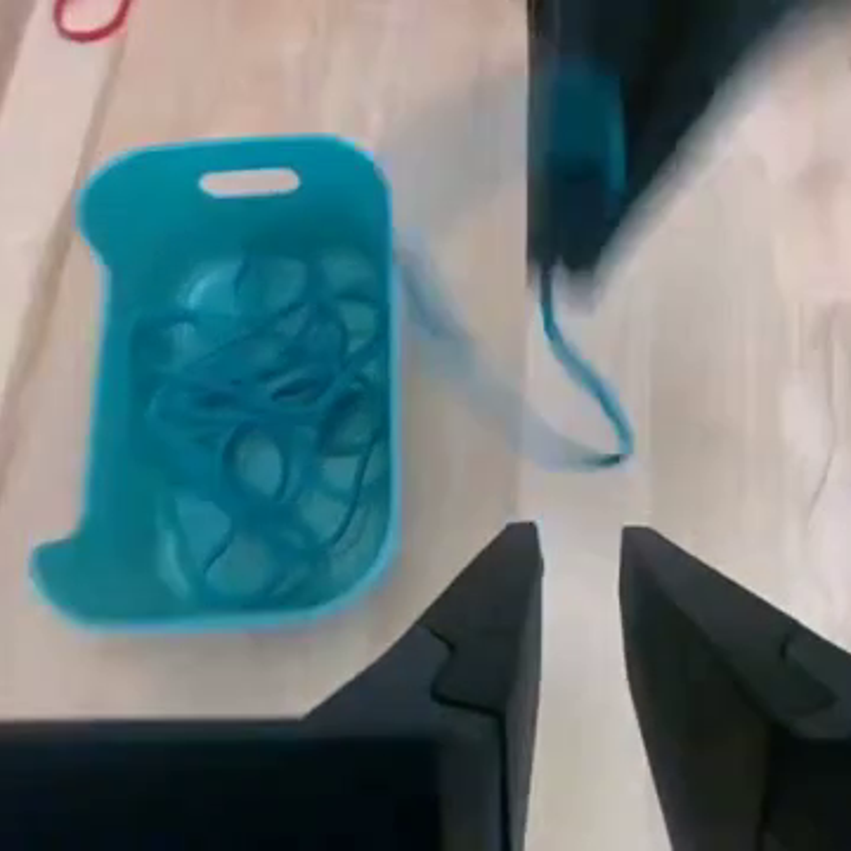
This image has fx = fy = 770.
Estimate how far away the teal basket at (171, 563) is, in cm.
25.4
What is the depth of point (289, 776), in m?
0.035
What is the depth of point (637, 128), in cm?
12.3
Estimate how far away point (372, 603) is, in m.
0.262
